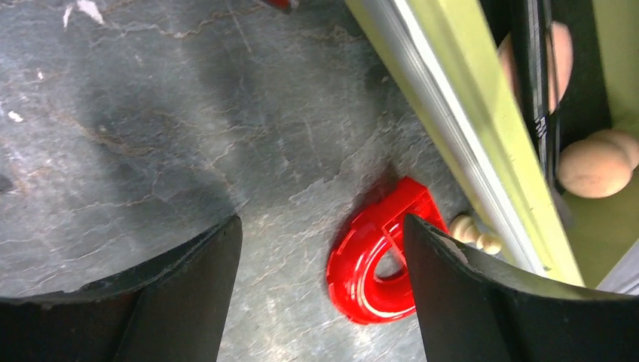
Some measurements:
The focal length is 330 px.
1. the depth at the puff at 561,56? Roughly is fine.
It's 0.17 m away.
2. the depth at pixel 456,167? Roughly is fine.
It's 0.13 m away.
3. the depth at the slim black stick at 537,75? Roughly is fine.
It's 0.15 m away.
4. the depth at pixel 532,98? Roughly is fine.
It's 0.16 m away.
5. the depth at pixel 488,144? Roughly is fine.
It's 0.11 m away.
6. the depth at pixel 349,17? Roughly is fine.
It's 0.15 m away.
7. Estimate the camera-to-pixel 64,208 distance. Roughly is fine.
Close to 0.12 m.
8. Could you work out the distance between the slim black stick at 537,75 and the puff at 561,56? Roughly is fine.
I get 0.03 m.
